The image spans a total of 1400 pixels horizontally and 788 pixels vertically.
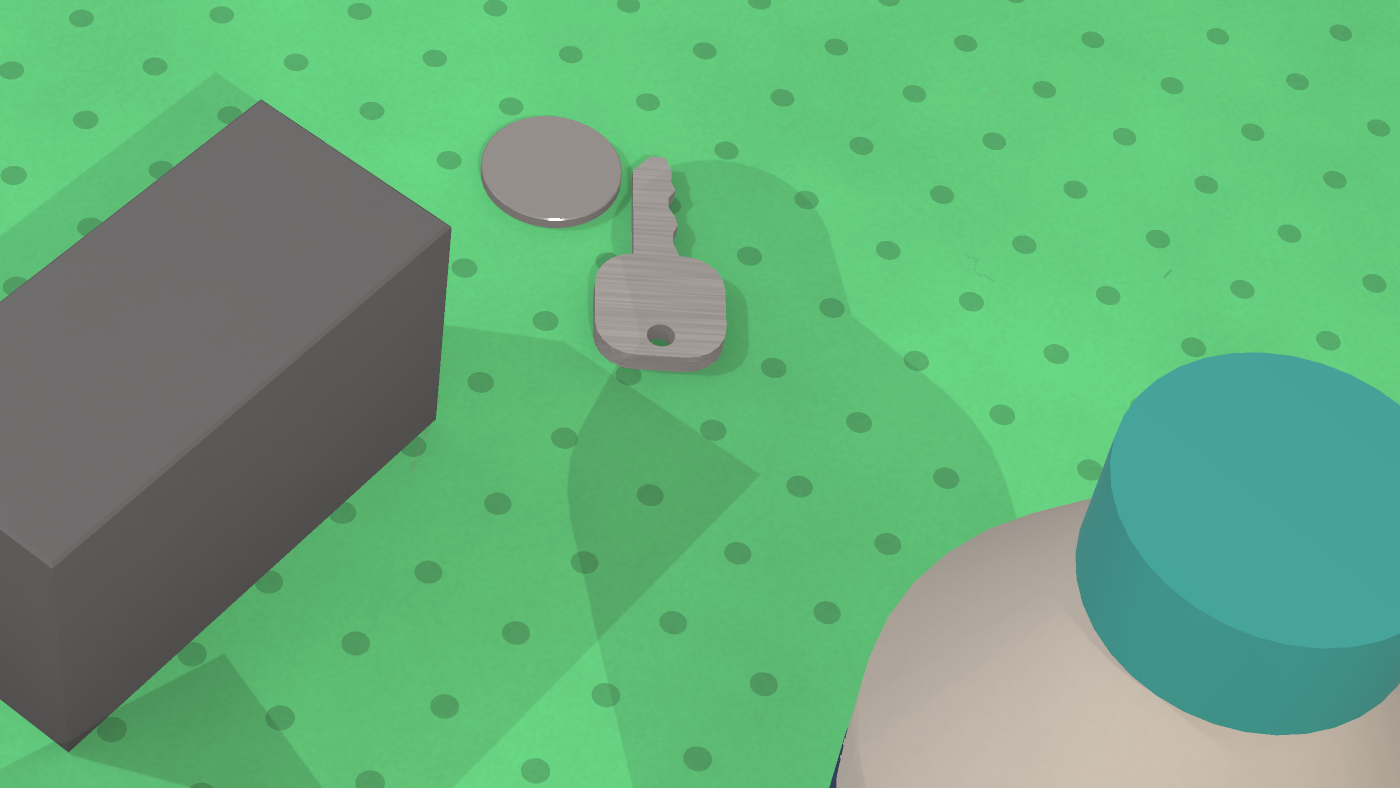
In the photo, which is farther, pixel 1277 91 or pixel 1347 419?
pixel 1277 91

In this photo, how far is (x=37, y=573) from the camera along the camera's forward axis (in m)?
0.34

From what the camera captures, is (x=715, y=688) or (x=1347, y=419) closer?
(x=1347, y=419)

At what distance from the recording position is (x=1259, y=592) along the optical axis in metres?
0.24

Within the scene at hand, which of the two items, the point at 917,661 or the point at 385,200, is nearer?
the point at 917,661

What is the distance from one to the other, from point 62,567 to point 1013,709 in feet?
0.42

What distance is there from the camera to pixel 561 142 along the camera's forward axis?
0.44 meters

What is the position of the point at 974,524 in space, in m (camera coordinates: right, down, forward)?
(0.038, 0.018, 0.408)

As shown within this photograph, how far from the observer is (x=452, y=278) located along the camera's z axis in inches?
16.69

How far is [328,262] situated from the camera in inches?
14.55

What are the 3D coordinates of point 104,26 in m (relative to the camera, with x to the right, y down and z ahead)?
(-0.089, -0.055, 0.446)

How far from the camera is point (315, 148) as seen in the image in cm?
38.1

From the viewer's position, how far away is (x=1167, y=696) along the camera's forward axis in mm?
244

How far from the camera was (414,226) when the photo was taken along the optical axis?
1.230 ft

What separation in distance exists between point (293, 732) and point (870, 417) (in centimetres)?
9.5

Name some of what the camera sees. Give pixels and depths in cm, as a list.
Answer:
- key (657, 289): 42.3 cm

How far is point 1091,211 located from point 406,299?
4.72 inches
